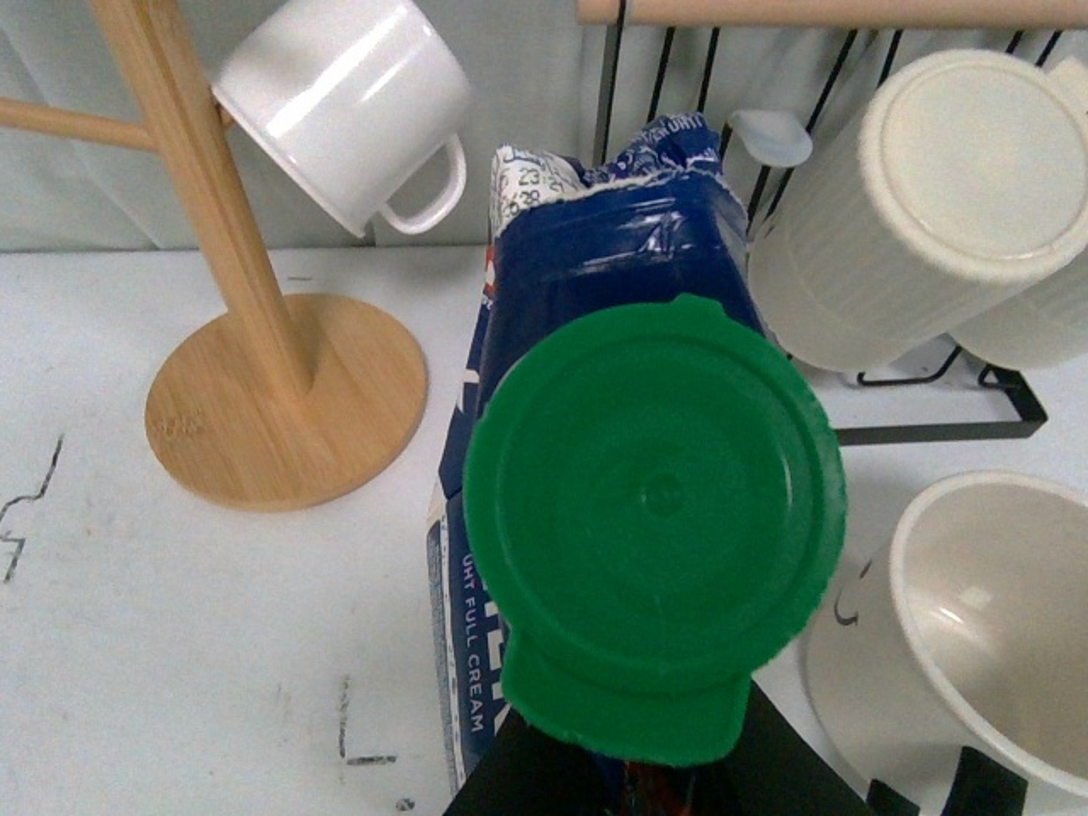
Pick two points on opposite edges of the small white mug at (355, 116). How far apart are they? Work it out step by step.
True size ≈ 6.5 cm
Opposite edges: (292, 180), (438, 35)
Size in pixels = sqrt((438 - 292)^2 + (180 - 35)^2) = 206 px
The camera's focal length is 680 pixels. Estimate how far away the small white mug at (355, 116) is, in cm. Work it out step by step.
Distance = focal length * true size / size in pixels = 680 * 6.5 / 206 = 21.5 cm
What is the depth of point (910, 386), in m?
0.343
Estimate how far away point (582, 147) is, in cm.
33.2
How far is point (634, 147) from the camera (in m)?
0.080
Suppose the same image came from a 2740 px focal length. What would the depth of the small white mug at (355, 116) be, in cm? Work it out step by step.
Distance = focal length * true size / size in pixels = 2740 * 6.5 / 206 = 86.5 cm
